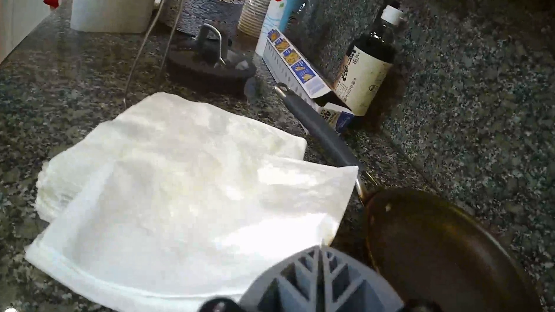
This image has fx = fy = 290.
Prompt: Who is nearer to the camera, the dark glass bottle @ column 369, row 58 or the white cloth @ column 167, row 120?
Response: the white cloth

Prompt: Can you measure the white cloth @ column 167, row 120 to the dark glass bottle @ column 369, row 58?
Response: 31.4 cm

